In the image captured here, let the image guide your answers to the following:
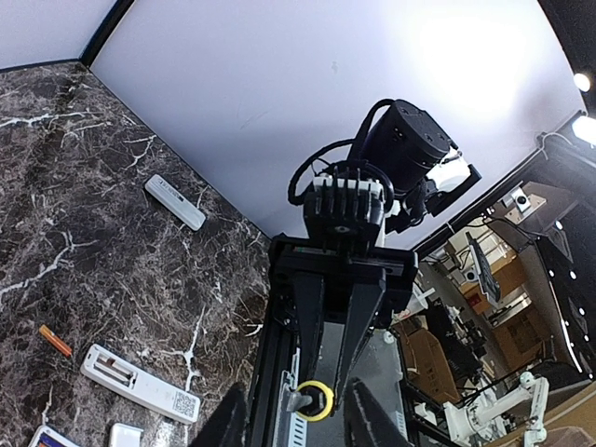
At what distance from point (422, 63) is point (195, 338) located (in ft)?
2.336

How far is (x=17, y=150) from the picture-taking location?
0.350 m

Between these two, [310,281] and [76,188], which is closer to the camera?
[310,281]

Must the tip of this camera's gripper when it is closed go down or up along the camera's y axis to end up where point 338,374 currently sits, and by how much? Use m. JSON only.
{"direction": "down", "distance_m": 0.033}

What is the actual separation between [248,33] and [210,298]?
567 mm

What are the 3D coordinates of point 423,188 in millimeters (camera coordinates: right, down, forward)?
(139, -38, 312)

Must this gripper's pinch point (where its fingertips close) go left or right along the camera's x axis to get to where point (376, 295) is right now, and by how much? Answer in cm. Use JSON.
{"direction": "right", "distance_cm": 5.0}

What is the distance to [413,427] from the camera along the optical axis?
0.695 meters

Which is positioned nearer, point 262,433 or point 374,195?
point 374,195

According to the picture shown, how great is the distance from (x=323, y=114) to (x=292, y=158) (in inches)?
5.15

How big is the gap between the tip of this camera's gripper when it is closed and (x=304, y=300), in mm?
100

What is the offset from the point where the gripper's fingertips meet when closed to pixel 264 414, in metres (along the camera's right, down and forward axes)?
(-0.041, 0.233, 0.332)

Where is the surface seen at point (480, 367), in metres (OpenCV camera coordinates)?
(2.318, 1.731, 3.140)

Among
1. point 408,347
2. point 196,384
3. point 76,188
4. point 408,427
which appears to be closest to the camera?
point 196,384

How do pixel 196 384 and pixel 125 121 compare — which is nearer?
pixel 196 384

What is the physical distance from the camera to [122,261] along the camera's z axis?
0.414m

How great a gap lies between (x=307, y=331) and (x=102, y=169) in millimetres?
480

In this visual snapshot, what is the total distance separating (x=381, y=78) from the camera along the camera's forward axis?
25.59 inches

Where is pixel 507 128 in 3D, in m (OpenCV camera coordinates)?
(0.551, -0.244, 0.654)

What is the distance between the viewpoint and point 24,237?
303 millimetres

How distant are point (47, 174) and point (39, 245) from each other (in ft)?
0.426

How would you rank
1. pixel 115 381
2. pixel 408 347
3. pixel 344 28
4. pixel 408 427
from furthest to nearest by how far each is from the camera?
1. pixel 408 347
2. pixel 408 427
3. pixel 344 28
4. pixel 115 381

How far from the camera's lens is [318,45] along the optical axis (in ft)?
2.070

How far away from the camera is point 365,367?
2.390 feet

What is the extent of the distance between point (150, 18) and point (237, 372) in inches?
31.32

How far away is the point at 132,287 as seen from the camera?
40.3 centimetres

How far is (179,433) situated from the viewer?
31.1 centimetres
